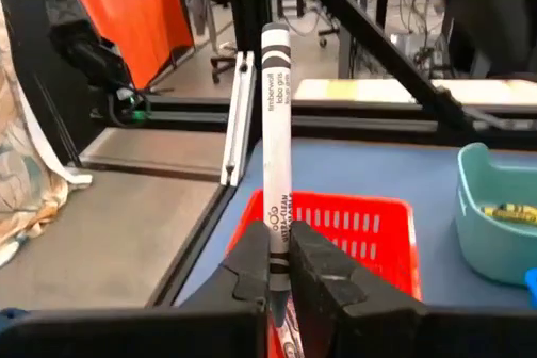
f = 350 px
- How long is the white crayon near <275, 31>?
- 81 mm
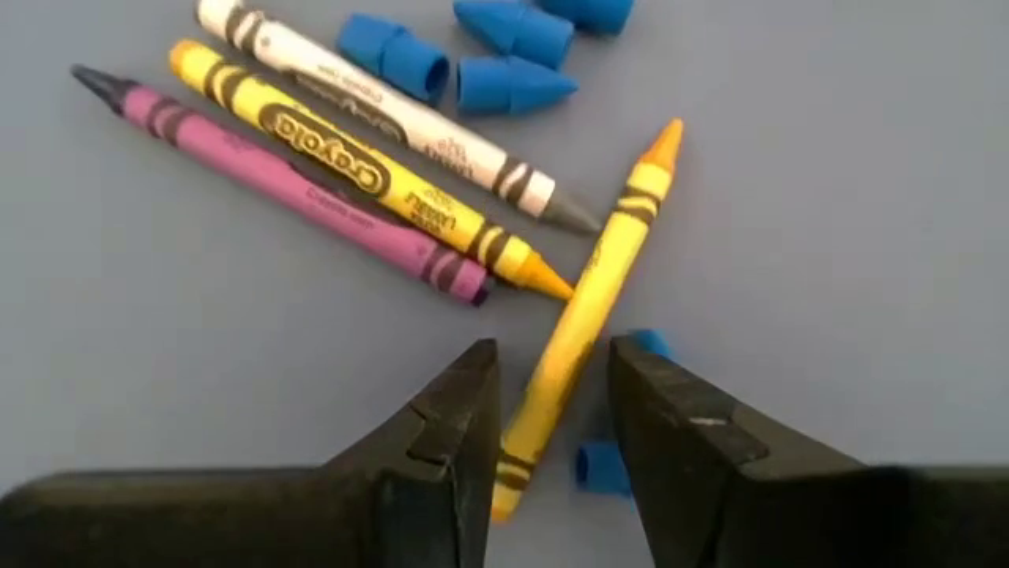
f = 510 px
- How long is the yellow crayon near <223, 79>?
- 90 mm
